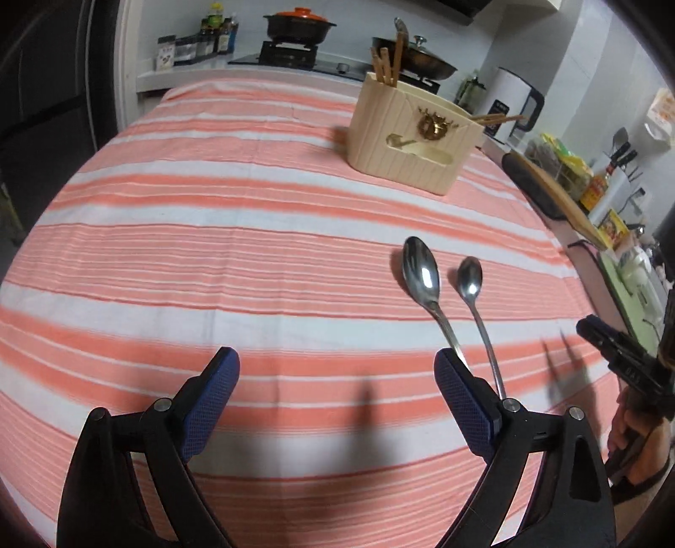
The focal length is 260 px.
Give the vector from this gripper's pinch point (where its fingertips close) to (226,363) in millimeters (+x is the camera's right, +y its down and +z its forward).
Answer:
(-45, 0, -33)

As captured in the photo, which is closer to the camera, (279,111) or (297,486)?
(297,486)

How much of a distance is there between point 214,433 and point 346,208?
23.0 cm

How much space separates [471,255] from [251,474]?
0.973ft

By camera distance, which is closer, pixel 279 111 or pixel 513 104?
pixel 279 111

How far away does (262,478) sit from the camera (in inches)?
4.22

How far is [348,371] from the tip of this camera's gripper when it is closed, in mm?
40

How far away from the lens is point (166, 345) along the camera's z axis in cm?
13.7

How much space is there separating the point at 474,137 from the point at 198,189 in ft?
1.10

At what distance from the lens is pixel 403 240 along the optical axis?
253 millimetres

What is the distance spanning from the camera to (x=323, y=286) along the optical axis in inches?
7.73

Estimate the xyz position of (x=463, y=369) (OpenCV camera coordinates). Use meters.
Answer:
(0.052, 0.037, 0.092)

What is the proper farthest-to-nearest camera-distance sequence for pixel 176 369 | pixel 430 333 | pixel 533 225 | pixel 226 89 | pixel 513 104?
pixel 513 104 > pixel 226 89 > pixel 533 225 > pixel 430 333 > pixel 176 369

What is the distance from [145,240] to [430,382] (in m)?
0.25

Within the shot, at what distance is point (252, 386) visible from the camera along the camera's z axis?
0.459 ft

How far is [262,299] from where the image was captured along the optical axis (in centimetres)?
17.6

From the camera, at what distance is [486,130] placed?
23.36 inches

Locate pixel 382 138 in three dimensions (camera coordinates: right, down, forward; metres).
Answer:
(0.057, -0.169, 0.279)

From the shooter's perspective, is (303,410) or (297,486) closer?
(297,486)

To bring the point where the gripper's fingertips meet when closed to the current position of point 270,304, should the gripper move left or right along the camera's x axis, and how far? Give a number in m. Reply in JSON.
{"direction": "left", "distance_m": 0.044}

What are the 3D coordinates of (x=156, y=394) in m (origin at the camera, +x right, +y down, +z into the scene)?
(-0.106, 0.069, 0.117)

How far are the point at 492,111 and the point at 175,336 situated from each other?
876mm

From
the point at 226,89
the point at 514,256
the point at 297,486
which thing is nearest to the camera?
the point at 297,486

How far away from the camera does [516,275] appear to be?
27.9 cm

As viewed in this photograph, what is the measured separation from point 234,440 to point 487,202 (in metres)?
0.47

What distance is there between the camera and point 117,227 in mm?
176

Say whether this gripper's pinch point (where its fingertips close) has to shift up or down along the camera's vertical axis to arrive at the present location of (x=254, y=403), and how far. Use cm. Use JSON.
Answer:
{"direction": "down", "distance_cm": 3.7}
